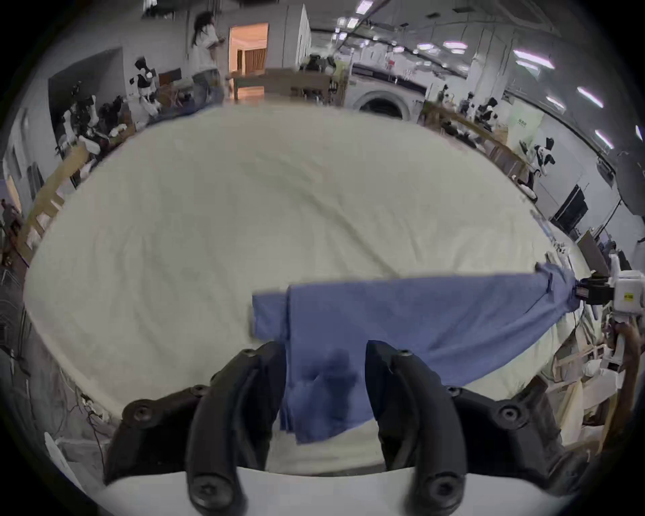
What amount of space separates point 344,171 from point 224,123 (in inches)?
17.28

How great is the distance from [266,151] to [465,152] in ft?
3.08

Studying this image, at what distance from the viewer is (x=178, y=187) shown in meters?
0.23

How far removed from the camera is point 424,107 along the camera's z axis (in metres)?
1.01

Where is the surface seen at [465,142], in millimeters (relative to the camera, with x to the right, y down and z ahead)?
(2994, -2424, 2782)

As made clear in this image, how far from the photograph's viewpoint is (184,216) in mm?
200

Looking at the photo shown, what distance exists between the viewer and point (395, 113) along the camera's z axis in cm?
109.6

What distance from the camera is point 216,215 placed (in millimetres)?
209

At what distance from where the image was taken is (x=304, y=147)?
34.1cm

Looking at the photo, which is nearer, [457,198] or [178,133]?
[457,198]

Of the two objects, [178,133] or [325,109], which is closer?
[178,133]

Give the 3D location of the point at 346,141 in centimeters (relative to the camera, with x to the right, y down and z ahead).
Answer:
(5.5, -27.5, 39.5)

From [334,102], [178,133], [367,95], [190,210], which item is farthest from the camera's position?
[334,102]

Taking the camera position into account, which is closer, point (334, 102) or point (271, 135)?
point (271, 135)

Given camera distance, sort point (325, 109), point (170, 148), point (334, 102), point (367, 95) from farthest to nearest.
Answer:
point (334, 102), point (367, 95), point (325, 109), point (170, 148)

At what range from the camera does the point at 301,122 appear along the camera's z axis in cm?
47.0

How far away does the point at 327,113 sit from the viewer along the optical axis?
1.961 ft

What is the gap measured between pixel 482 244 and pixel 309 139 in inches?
15.97

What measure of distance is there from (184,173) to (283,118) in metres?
0.39

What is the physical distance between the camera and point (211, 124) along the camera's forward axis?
1.404ft

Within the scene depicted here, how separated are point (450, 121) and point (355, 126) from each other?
17.559 ft

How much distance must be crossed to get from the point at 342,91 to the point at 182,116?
3.415 ft

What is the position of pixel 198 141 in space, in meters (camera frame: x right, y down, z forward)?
(-0.299, -0.283, 0.341)
